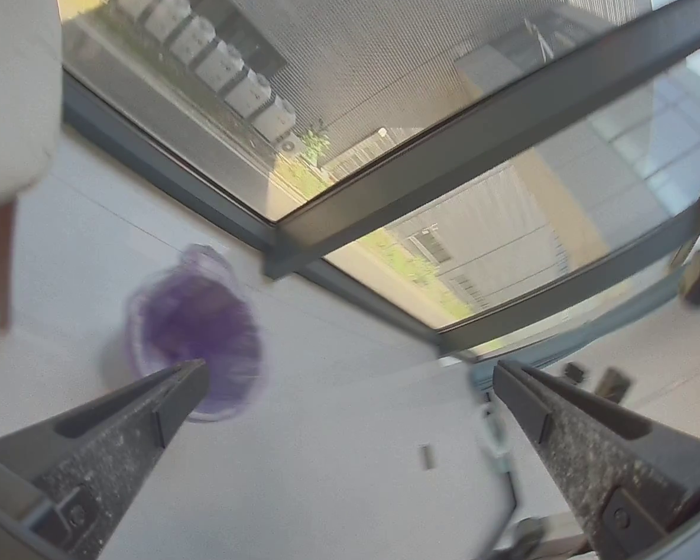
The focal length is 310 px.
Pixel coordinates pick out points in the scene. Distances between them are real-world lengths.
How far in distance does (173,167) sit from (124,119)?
0.576 feet

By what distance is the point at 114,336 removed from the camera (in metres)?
0.498

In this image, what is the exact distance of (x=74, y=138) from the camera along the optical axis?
0.490m

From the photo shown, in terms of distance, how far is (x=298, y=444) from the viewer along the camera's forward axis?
0.804 meters

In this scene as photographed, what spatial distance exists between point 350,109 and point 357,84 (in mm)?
68

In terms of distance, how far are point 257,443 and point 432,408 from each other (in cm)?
117.9

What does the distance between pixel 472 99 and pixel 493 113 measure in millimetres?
74

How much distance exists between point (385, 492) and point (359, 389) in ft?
1.274

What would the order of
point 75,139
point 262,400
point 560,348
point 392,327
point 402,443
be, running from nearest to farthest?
point 75,139
point 262,400
point 402,443
point 392,327
point 560,348

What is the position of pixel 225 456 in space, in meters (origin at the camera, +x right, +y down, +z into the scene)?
(-0.264, 0.396, 0.617)

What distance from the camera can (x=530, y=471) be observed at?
6.962 ft

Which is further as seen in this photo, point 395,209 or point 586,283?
point 586,283

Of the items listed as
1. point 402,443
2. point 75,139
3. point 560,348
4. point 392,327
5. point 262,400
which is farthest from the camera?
point 560,348

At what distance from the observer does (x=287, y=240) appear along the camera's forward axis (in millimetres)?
888

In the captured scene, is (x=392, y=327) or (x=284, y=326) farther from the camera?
(x=392, y=327)

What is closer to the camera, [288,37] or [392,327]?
[288,37]

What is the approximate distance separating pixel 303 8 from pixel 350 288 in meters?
0.996

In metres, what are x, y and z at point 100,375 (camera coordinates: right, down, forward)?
(-0.436, 0.190, 0.451)

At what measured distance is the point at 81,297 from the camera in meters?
0.459

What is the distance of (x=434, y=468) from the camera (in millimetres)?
1387

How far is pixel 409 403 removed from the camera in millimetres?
1441

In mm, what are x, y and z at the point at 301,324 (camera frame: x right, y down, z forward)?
(-158, 149, 1008)

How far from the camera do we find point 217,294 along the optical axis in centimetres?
50.5
